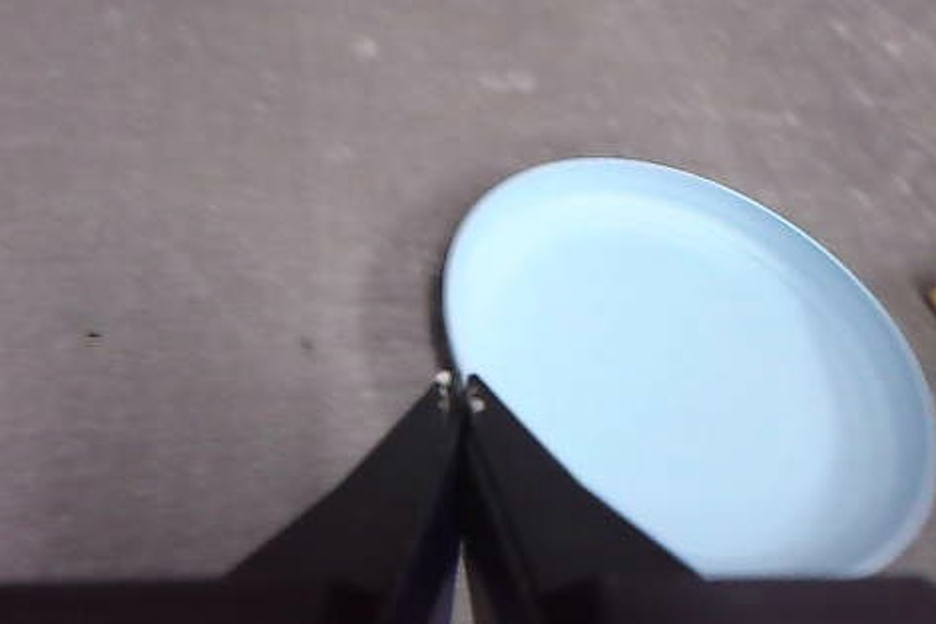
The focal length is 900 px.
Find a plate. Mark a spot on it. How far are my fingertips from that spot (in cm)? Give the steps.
Where the fingertips would meet: pixel (459, 405), depth ~ 13.3 cm
Plate: pixel (690, 351), depth ~ 38.4 cm
Ahead = object depth - fingertip depth = 38.4 - 13.3 = 25.1 cm
Right of the fingertips ~ 9.8 cm
Down from the fingertips ~ 2.8 cm
Straight-line distance = sqrt(ahead**2 + right**2 + down**2) = sqrt(25.1**2 + 9.8**2 + 2.8**2) = 27.1 cm
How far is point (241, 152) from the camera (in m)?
0.403
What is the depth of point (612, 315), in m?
0.387
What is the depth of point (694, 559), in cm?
31.6
